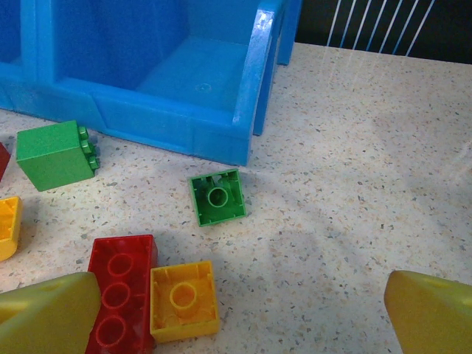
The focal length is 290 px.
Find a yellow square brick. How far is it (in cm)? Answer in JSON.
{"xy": [183, 299], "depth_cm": 14.8}
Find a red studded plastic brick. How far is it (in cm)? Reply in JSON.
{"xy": [118, 299], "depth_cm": 14.2}
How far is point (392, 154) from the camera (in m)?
0.25
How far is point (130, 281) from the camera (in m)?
0.15
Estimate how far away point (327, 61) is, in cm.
35.5
